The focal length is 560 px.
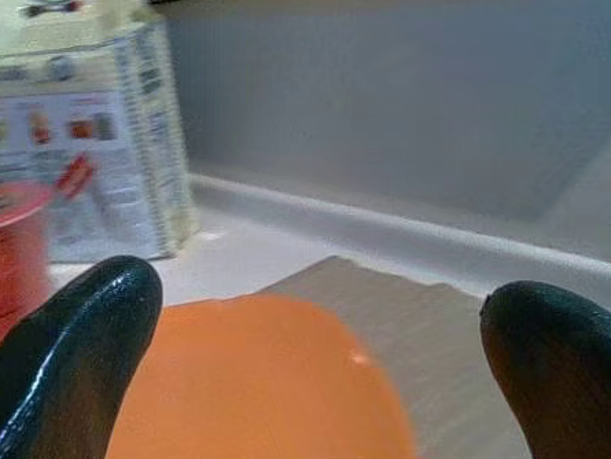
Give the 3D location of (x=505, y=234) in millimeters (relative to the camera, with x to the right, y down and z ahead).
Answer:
(130, 3, 371)

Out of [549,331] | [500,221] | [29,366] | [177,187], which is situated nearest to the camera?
[29,366]

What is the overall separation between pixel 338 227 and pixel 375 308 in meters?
0.106

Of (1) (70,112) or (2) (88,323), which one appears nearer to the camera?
(2) (88,323)

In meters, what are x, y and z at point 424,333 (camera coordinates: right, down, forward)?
(0.070, 0.061, 0.329)

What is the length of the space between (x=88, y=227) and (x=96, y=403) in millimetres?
383

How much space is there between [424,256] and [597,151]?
128 millimetres

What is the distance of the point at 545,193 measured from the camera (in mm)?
347

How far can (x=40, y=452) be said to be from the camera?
59mm

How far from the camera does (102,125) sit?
0.390m

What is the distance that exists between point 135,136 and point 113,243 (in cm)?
9.2

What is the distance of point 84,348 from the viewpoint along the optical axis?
0.071 m

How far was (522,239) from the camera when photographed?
1.196 ft

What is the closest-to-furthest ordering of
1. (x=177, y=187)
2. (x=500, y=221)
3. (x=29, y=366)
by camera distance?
(x=29, y=366) → (x=500, y=221) → (x=177, y=187)

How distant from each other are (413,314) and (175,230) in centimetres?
21.7

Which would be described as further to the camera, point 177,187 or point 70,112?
point 177,187

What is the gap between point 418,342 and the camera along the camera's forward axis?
0.319 meters

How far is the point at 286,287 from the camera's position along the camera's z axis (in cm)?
39.1

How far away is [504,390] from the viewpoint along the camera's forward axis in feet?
0.319

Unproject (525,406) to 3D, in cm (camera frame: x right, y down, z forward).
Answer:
(3.5, 2.8, 9.0)

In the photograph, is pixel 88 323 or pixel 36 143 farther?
pixel 36 143

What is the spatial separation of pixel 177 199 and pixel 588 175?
308mm

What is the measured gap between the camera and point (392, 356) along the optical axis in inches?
12.13
